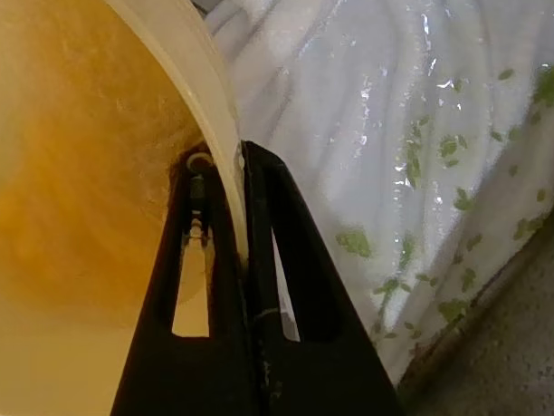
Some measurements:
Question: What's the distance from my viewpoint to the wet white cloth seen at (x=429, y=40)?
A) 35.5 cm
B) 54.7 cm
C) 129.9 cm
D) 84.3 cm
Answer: A) 35.5 cm

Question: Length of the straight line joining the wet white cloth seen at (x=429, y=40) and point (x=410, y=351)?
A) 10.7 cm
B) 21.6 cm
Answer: B) 21.6 cm

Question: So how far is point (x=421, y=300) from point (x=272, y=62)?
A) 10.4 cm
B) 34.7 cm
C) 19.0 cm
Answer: C) 19.0 cm

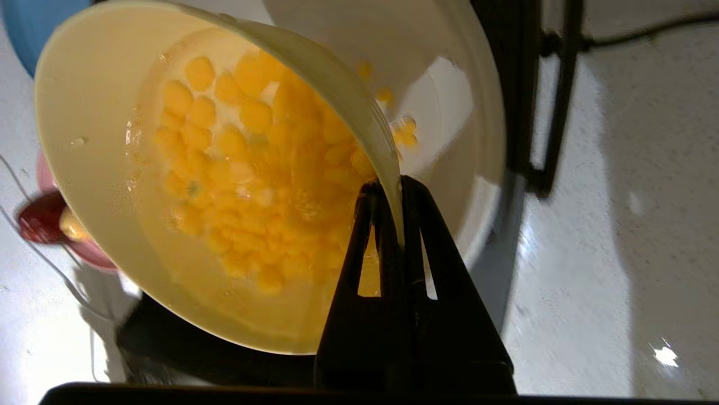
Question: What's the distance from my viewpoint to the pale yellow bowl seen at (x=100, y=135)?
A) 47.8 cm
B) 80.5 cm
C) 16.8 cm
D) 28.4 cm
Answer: C) 16.8 cm

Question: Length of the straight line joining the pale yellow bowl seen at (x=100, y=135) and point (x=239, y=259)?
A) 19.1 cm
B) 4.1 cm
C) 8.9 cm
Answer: C) 8.9 cm

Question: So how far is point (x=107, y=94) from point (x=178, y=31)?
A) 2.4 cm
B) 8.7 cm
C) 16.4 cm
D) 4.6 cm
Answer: D) 4.6 cm

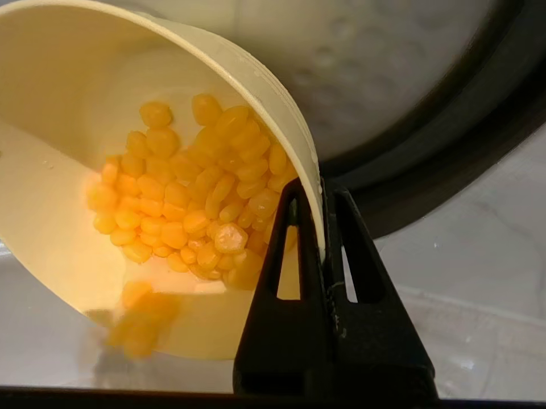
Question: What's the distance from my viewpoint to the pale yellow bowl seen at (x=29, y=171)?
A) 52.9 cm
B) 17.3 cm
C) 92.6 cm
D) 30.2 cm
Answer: B) 17.3 cm

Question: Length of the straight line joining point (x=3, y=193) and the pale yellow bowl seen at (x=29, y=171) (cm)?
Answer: 1.5 cm.

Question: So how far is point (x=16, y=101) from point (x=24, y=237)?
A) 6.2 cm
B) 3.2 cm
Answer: A) 6.2 cm

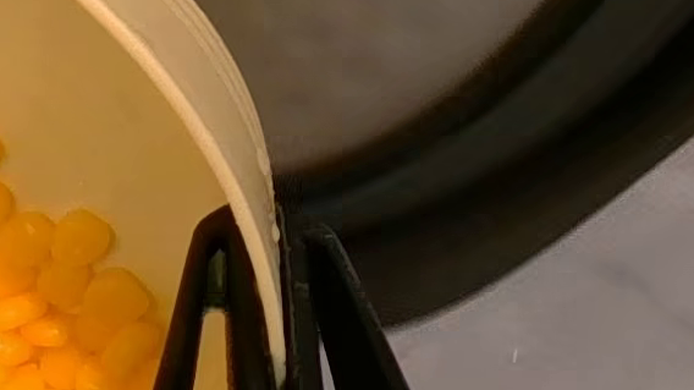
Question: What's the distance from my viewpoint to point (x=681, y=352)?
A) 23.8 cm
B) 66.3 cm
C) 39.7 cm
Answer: C) 39.7 cm

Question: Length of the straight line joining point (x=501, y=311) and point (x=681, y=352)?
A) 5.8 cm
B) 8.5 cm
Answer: B) 8.5 cm

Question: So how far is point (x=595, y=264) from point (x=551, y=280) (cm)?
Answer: 1.9 cm.

